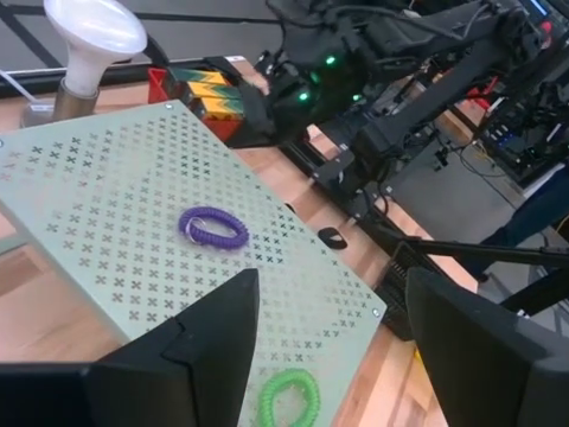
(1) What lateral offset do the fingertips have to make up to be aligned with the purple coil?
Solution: 98 mm to the left
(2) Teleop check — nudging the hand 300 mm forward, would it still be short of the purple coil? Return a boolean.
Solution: false
